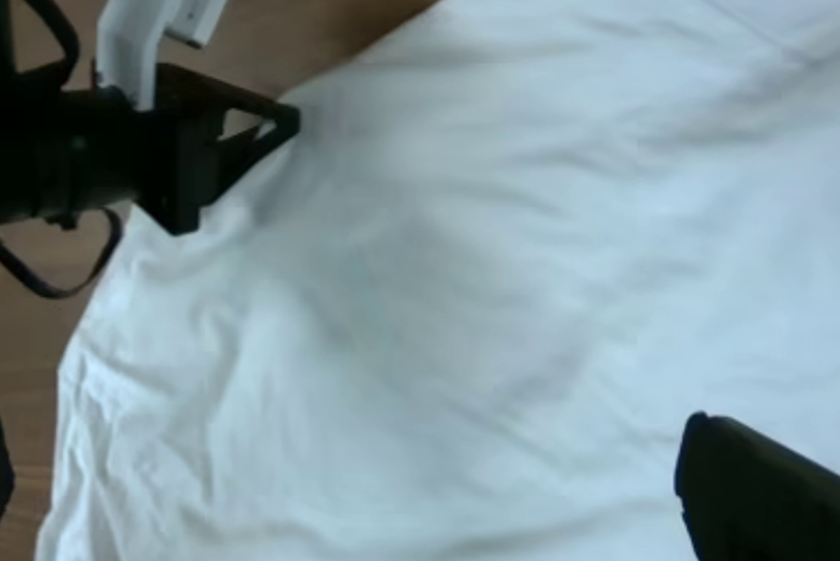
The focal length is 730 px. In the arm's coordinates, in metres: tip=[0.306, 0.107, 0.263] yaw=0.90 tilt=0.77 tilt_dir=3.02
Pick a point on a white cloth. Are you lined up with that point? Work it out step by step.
White cloth: pixel (667, 192)
Where the gripper would land if lowered straight down: (609, 365)
Gap right in the picture ≈ 0.030 m
Gap up in the picture ≈ 0.078 m
Picture right, in the arm's axes = (cos(yaw), sin(yaw)) = (cos(0.90), sin(0.90)) = (0.622, 0.783)
Picture up, in the arm's axes = (-sin(yaw), cos(yaw)) = (-0.783, 0.622)
Move = gap right × picture right + gap up × picture up = 0.030 × (0.622, 0.783) + 0.078 × (-0.783, 0.622) = (-0.042, 0.072) m
Goal = tip + move = (0.306, 0.107) + (-0.042, 0.072) = (0.264, 0.179) m
Length of the move = √((-0.042)² + 0.072²) = 0.083 m
Lined up (within 0.02 m)? 0.083 ≥ 0.02, so no
